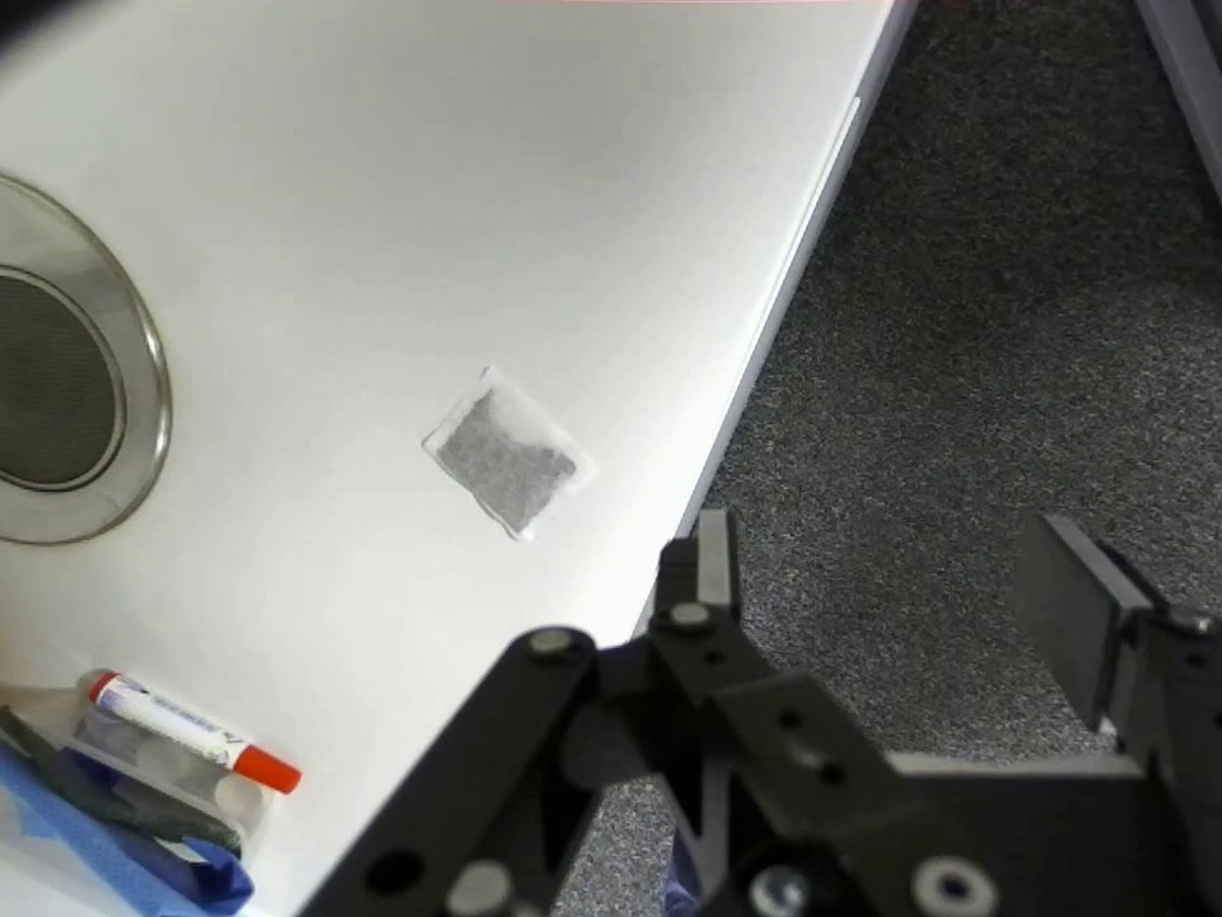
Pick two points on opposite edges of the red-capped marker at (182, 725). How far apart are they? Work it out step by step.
Physical span ≈ 13.6 cm
Edges: (93, 683), (299, 781)
Span in pixels = √((299 - 93)² + (781 - 683)²) = 228 px
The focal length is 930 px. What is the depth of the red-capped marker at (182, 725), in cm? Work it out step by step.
Distance = focal length × physical span / span in pixels = 930 × 13.6 / 228 = 55.5 cm
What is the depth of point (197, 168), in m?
0.475
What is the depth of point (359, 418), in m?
0.502
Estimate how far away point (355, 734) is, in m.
0.564
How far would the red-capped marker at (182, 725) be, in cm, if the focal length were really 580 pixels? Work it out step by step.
Distance = focal length × physical span / span in pixels = 580 × 13.6 / 228 = 34.6 cm
